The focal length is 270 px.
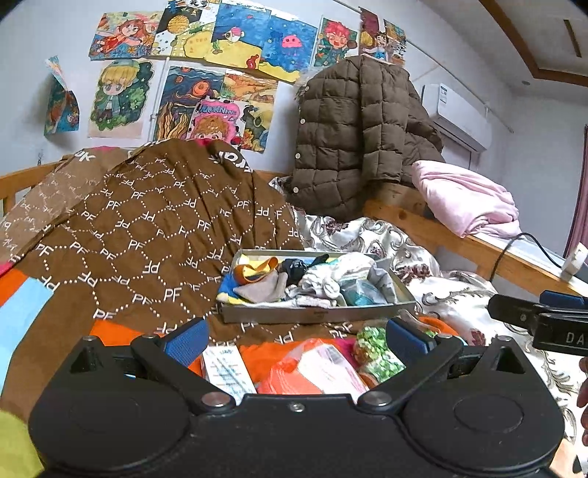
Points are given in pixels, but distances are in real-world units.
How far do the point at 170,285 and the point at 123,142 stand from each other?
2.746 feet

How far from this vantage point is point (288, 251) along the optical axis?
0.639m

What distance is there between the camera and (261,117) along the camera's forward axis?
1.081m

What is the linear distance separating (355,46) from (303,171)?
83.6 centimetres

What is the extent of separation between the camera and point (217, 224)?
0.635 meters

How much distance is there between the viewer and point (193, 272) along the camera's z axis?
531 mm

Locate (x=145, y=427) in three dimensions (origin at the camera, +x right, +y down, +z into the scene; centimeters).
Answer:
(-3.3, 3.8, 4.3)

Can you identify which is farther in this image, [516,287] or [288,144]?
[288,144]

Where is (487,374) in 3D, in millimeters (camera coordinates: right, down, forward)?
(57, 36, 60)

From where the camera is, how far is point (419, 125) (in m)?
0.835

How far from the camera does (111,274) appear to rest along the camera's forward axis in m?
0.373

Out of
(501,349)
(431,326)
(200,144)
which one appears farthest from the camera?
(200,144)

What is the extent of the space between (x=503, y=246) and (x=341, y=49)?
1.185 metres

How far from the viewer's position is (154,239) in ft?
1.618

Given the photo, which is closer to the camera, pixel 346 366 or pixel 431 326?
pixel 346 366

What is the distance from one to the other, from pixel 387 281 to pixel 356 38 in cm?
132.5

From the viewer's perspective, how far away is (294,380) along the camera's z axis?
272 millimetres

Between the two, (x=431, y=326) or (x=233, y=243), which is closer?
(x=431, y=326)

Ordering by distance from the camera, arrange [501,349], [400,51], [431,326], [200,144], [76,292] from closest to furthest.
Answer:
1. [501,349]
2. [76,292]
3. [431,326]
4. [200,144]
5. [400,51]

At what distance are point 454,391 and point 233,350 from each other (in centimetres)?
31.5

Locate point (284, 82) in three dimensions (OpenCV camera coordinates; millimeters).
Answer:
(-61, -762, 1052)

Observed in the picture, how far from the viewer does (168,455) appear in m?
0.038

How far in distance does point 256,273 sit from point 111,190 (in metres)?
0.408
